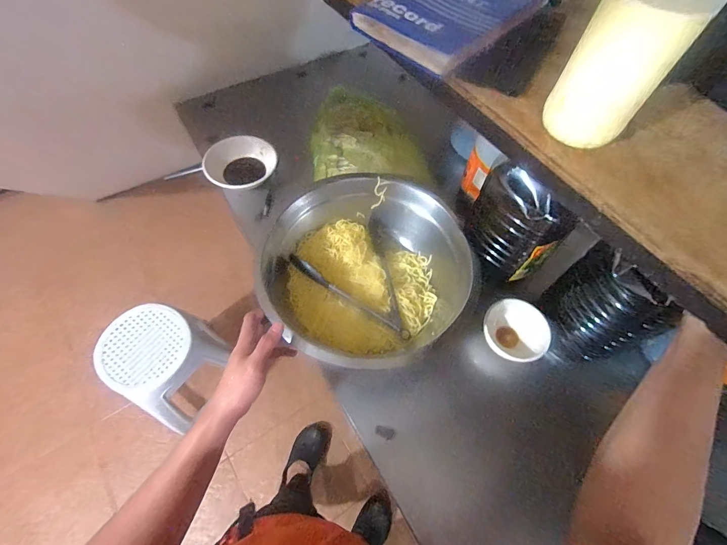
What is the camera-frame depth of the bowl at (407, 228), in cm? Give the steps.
Edge pixels: (254, 271), (476, 271)
Actual size parallel to the image plane ≈ 36.9 cm
Apparent size = 476 - 254 = 222 px
Focal length ≈ 350 px
Depth = focal length × actual size / apparent size = 350 × 36.9 / 222 = 58.2 cm
